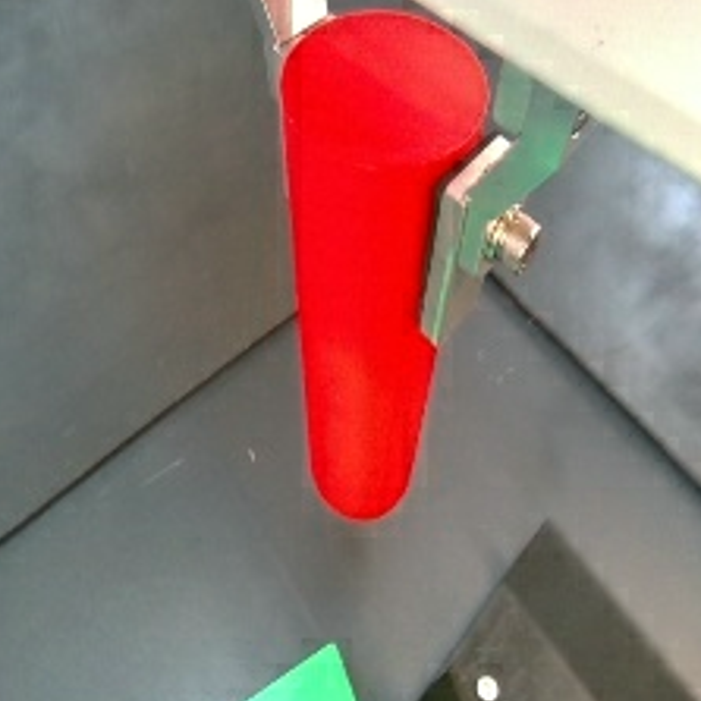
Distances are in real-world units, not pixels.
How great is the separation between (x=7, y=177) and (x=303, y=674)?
0.261 m

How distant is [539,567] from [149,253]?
0.937 feet

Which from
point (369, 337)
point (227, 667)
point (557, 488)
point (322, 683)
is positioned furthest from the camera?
point (557, 488)

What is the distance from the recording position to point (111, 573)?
0.293 metres

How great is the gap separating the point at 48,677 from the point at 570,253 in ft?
1.349

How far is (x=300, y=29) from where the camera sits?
14.1cm

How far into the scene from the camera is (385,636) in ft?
0.956

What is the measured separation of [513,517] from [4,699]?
0.308 metres

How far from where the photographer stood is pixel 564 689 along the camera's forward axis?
11.04 inches

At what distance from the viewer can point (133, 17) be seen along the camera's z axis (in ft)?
0.994

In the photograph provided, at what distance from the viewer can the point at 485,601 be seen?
12.02 inches

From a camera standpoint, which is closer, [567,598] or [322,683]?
[322,683]

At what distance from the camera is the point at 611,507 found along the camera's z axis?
0.341 metres

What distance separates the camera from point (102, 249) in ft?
1.001

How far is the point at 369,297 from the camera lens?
0.138 m

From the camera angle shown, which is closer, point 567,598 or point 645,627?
point 567,598

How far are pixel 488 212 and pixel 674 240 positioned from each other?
1.049 feet

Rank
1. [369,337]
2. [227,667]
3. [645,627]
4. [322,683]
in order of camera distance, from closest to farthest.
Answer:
[369,337] < [322,683] < [227,667] < [645,627]

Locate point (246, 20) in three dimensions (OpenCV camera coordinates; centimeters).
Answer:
(-7.3, -17.5, 34.2)

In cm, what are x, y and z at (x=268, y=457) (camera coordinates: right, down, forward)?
(-5.6, 5.4, 33.5)

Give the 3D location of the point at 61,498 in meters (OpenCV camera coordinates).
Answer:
(-0.184, 0.071, 0.309)

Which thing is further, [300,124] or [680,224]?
[680,224]

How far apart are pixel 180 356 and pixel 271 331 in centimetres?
7.2
